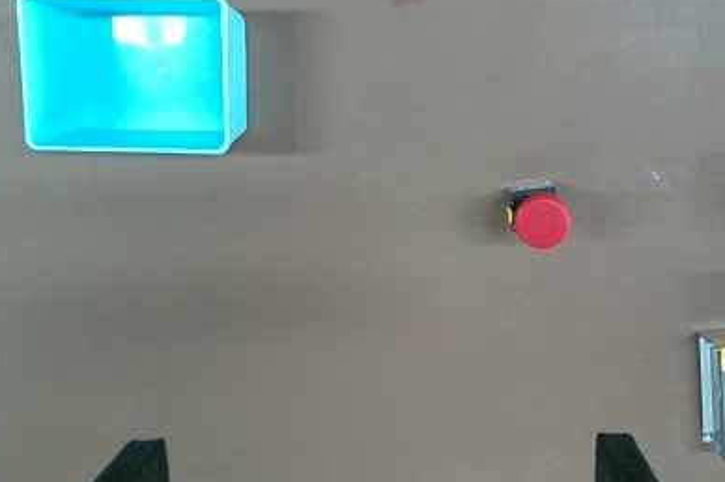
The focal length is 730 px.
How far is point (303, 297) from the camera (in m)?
0.588
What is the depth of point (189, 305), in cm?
59.1
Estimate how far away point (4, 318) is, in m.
0.596
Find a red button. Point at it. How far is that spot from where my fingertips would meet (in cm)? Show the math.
Where the fingertips would meet: pixel (386, 453), depth ≈ 16.4 cm
Red button: pixel (540, 219), depth ≈ 50.3 cm
Forward = object depth - fingertip depth = 50.3 - 16.4 = 33.9 cm
Right of the fingertips ≈ 8.6 cm
Down from the fingertips ≈ -3.5 cm
Straight-line distance = √(forward² + right² + down²) = √(33.9² + 8.6² + (-3.5)²) = 35.1 cm
